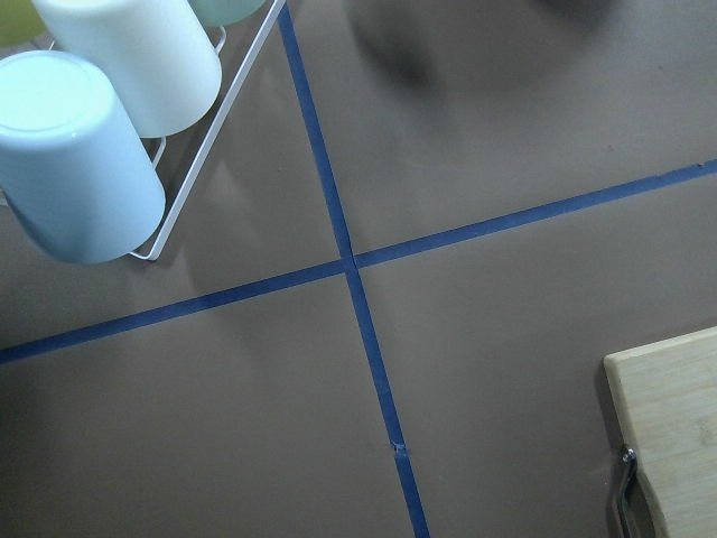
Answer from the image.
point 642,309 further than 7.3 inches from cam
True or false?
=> True.
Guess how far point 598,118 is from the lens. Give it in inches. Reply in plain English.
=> It's about 14.8 inches away.
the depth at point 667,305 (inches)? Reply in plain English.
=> 14.5 inches.
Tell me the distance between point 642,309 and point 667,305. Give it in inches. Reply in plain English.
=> I'd say 0.7 inches.
